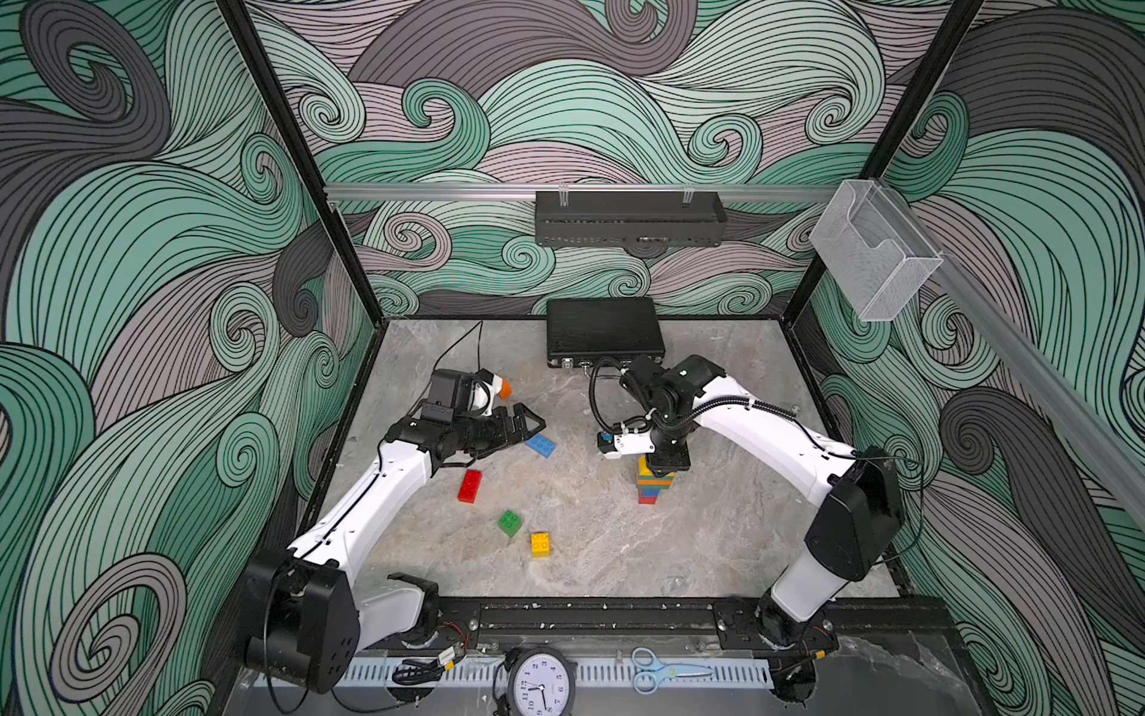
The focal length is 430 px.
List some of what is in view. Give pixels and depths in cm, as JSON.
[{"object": "yellow square lego brick", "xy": [540, 543], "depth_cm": 80.7}, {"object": "black hard case", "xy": [578, 332], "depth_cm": 113.4}, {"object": "red long lego brick", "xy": [472, 479], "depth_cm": 90.9}, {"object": "black base rail", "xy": [674, 613], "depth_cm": 76.9}, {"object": "white perforated cable strip", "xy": [609, 672], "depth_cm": 71.1}, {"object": "white analog clock", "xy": [542, 681], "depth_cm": 67.9}]
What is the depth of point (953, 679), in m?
0.694
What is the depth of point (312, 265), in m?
0.975
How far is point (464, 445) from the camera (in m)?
0.692
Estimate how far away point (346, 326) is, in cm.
112.3
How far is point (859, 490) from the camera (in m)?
0.492
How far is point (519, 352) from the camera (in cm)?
115.5
